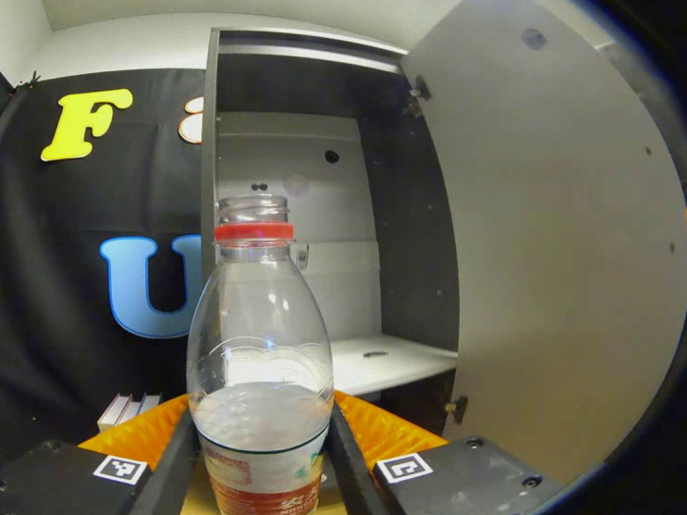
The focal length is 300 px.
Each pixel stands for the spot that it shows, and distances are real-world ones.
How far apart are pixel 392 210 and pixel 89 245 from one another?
0.739 meters

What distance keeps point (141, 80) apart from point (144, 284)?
780 mm

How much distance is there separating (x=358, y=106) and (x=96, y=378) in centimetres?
101.6

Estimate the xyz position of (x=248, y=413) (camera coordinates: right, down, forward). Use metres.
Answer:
(-0.029, 0.063, 0.087)

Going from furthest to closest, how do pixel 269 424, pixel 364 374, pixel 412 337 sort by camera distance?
pixel 412 337
pixel 364 374
pixel 269 424

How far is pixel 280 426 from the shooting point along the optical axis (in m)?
0.089

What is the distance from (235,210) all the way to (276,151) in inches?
22.63

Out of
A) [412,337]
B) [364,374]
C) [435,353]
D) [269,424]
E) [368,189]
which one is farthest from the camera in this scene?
[368,189]

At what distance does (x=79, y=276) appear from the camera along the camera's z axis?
20.22 inches

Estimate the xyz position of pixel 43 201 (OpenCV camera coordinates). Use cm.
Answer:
(-78.1, -17.9, 47.0)

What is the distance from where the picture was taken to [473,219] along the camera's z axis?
398mm

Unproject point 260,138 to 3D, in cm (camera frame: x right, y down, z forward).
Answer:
(-17.3, -30.7, 59.7)

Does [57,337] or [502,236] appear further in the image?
[57,337]

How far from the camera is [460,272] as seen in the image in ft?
1.404

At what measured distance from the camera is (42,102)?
446mm

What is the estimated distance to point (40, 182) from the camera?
1.516 feet

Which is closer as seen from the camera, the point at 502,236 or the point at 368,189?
the point at 502,236

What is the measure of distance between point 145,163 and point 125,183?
89 millimetres

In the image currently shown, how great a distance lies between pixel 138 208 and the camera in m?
0.612

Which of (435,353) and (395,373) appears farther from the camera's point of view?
(435,353)

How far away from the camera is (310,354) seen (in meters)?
0.101

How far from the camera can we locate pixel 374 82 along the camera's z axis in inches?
19.49

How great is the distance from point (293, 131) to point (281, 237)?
628 millimetres
